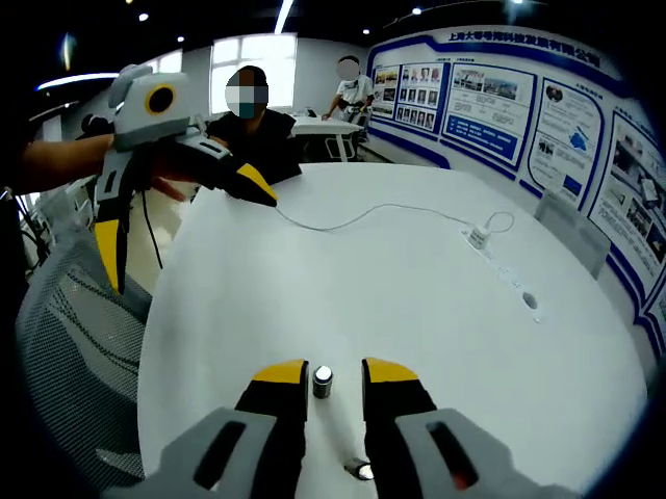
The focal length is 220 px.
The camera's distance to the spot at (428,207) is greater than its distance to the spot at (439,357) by 0.29 m.
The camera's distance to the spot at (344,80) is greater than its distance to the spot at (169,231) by 0.45 m.
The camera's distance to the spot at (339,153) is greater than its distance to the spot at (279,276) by 1.86 m.
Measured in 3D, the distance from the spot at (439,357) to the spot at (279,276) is 0.23 m.
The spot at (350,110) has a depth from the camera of 2.15 m.
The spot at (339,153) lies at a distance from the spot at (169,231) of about 1.92 m.
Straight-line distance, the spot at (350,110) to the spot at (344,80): 0.52 m.
